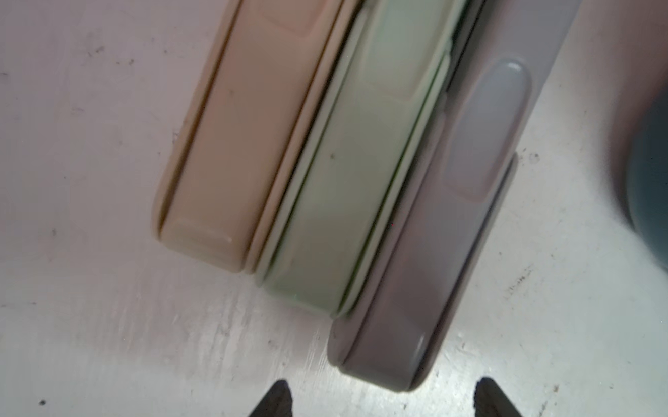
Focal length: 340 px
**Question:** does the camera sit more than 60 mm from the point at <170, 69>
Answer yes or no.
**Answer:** Yes.

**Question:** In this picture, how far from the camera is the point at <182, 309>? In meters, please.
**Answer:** Roughly 0.119 m.

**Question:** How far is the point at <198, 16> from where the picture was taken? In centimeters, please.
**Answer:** Roughly 11.0 cm.

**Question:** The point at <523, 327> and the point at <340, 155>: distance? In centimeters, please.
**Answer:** Roughly 9.9 cm.

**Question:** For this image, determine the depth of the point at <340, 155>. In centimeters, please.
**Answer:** Roughly 8.4 cm.

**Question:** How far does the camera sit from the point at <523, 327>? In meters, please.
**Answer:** Roughly 0.123 m.

